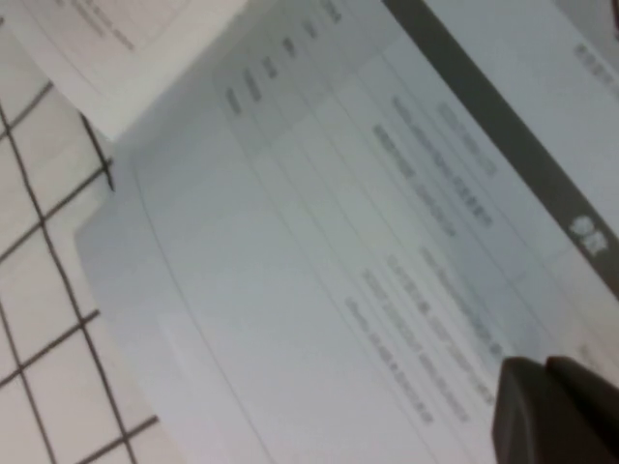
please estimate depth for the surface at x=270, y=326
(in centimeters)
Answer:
~16.9 centimeters
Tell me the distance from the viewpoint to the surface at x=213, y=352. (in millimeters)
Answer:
~176 millimeters
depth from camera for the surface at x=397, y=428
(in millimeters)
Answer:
~154 millimeters
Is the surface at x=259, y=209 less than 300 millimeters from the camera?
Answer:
Yes
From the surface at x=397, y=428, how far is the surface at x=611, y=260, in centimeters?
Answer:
~6.7 centimeters
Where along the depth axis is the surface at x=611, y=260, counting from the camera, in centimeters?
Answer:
~13.5 centimeters
